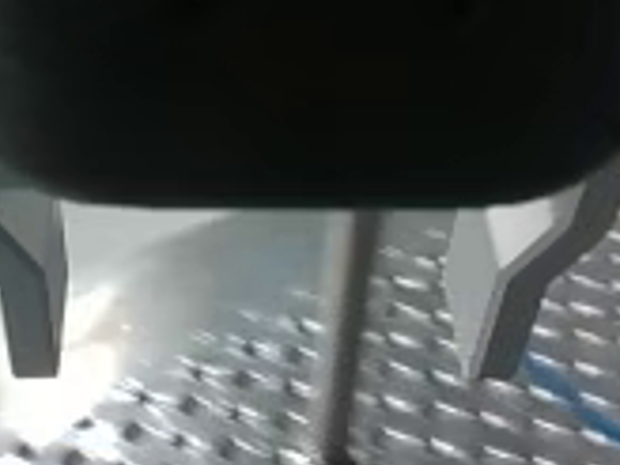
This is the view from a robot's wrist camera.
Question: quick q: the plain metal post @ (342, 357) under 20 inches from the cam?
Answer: yes

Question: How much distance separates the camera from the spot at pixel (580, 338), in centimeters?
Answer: about 37.7 centimeters

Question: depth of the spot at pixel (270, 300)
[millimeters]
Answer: about 379 millimeters

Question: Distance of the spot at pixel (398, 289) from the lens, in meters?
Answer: about 0.389 meters

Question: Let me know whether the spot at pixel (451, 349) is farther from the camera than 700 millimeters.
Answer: no

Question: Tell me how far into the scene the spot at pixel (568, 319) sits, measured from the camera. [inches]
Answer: about 15.1 inches

